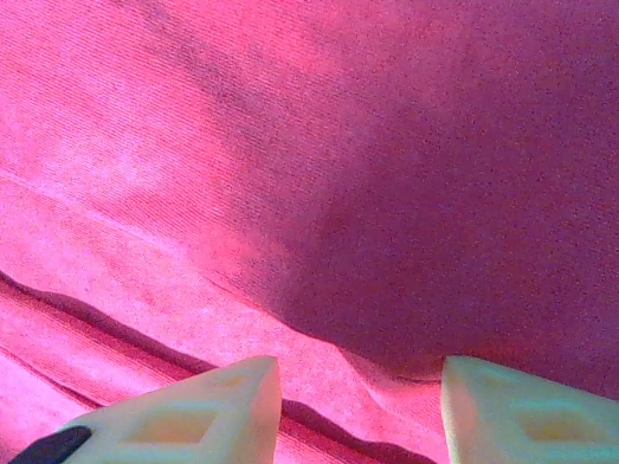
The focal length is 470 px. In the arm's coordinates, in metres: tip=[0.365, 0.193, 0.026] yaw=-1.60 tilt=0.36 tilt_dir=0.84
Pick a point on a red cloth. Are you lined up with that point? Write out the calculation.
Red cloth: at (355, 148)
Where the gripper would land: (372, 351)
Error right in the picture: about -0.002 m
Error up in the picture: about 0.046 m
Picture right, in the arm's axes = (cos(yaw), sin(yaw)) = (cos(-1.60), sin(-1.60)) = (-0.029, -1.000)
Picture up, in the arm's axes = (-sin(yaw), cos(yaw)) = (1.000, -0.029)
Move = error right * picture right + error up * picture up = -0.002 * (-0.029, -1.000) + 0.046 * (1.000, -0.029) = (0.046, 0.001) m
Goal = tip + move = (0.365, 0.193) + (0.046, 0.001) = (0.411, 0.194) m
Length of the move = sqrt(0.046^2 + 0.001^2) = 0.046 m
Lined up (within 0.02 m)? 0.046 >= 0.02, so no
